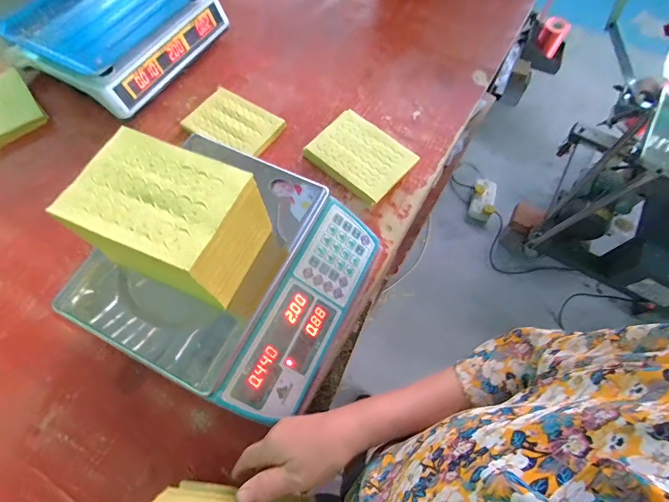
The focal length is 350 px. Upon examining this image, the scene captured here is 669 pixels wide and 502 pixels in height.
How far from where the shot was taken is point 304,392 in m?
0.440

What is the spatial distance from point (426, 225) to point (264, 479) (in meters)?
1.361

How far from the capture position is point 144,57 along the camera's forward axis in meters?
0.625

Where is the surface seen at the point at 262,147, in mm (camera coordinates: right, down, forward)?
(-128, -184, 625)

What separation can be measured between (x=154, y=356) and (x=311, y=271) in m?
0.208

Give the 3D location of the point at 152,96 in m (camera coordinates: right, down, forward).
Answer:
(-0.343, -0.291, 0.659)

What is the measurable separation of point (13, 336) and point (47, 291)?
7.2 centimetres

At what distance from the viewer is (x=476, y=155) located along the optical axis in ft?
5.938

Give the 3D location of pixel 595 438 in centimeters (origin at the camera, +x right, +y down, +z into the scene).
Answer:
(14.4, 10.3, 19.3)

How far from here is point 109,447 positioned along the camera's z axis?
45.1 centimetres

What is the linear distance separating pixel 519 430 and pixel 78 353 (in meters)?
0.550

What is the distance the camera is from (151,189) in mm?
349

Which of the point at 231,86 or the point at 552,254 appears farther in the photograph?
the point at 552,254

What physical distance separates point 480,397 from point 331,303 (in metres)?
0.210

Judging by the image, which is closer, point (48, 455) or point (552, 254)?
point (48, 455)

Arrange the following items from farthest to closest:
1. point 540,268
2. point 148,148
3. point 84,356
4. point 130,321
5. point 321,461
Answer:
point 540,268 > point 84,356 > point 130,321 > point 148,148 > point 321,461

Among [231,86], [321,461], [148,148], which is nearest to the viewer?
[321,461]

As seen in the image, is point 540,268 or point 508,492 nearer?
point 508,492

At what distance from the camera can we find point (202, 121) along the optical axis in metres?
0.643

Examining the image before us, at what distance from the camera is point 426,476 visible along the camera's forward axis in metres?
0.248

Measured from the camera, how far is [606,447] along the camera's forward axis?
0.187 meters

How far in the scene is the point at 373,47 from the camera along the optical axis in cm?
72.2

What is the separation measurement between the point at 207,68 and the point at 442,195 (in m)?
1.163
